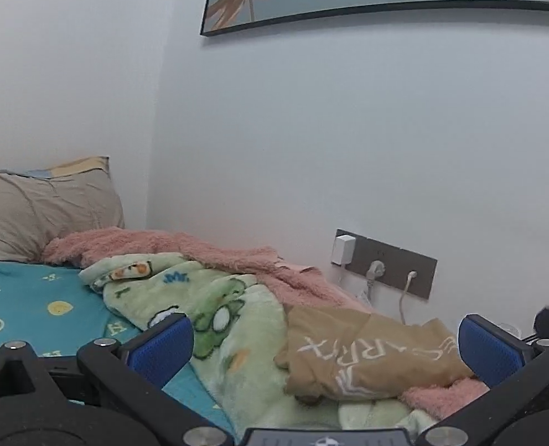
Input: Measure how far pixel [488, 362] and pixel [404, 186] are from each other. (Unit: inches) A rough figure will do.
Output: Best guess: 30 inches.
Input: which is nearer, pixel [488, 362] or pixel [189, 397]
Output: Pretty sure it's pixel [488, 362].
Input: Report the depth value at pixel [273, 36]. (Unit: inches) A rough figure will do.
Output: Depth: 42 inches.
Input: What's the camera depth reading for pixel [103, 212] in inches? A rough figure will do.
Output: About 52 inches.
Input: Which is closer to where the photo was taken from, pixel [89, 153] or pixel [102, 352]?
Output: That would be pixel [102, 352].
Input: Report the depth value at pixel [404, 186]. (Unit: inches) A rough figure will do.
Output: Maybe 33 inches.
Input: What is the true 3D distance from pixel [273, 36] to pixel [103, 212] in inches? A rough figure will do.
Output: 31 inches
